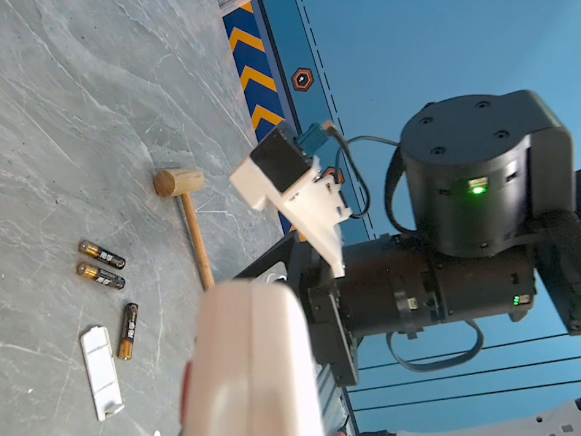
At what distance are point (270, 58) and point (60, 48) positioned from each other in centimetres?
54.9

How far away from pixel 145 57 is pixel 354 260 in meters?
0.369

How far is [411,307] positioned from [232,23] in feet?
2.520

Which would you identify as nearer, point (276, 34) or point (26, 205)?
point (26, 205)

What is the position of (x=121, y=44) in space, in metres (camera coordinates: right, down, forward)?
(-0.192, -0.184, 0.444)

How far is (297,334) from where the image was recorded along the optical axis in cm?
7.4

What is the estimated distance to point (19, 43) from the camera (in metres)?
0.306

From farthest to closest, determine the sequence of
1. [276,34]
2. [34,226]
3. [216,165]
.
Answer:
[276,34]
[216,165]
[34,226]

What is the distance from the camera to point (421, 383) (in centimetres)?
80.9

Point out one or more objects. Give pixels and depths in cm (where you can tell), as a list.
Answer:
- remote control (255, 387)
- paired batteries (102, 255): 32.2 cm

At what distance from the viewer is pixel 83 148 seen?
1.133ft

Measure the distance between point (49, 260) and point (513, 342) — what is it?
0.749 metres

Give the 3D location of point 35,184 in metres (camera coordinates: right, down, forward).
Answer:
(-0.192, -0.024, 0.289)

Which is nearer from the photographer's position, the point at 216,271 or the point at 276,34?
the point at 216,271

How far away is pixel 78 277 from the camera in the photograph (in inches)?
12.01

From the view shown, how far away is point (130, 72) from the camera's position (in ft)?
1.467

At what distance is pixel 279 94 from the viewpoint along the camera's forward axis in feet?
2.776

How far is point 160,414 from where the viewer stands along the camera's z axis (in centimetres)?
35.4
